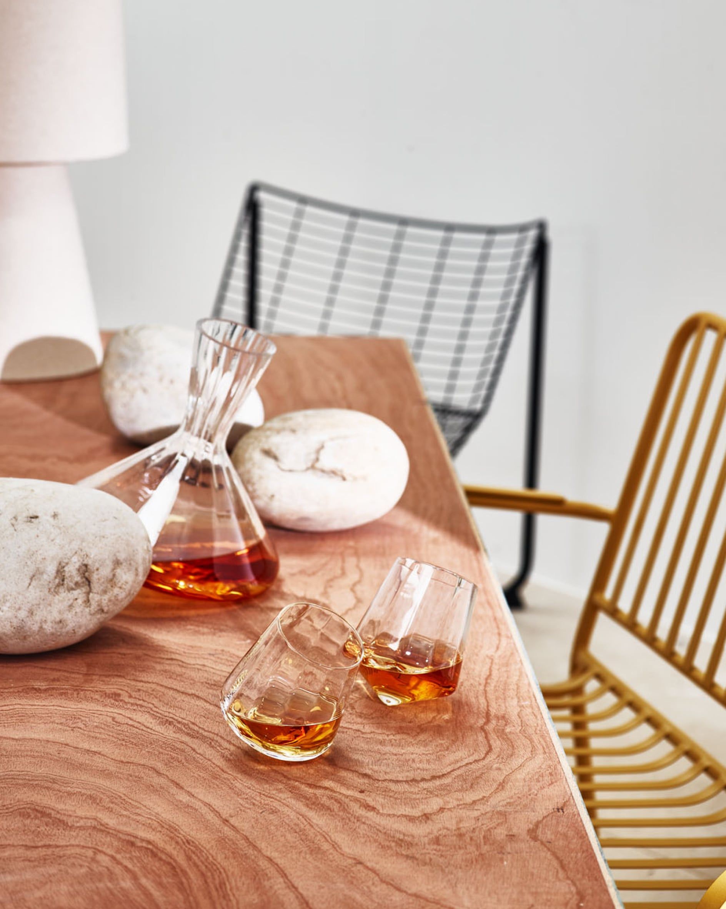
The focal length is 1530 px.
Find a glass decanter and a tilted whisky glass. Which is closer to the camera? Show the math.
Glass decanter: at (203, 480), depth ≈ 116.5 cm
Tilted whisky glass: at (293, 683), depth ≈ 98.0 cm
Depths: 98.0 < 116.5
Closer to the camera: tilted whisky glass
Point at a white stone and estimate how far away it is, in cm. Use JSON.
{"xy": [323, 469], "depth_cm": 122.5}
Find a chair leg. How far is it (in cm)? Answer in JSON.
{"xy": [532, 425], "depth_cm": 251.5}
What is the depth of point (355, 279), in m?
2.693
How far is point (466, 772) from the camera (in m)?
0.992
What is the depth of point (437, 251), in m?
2.635
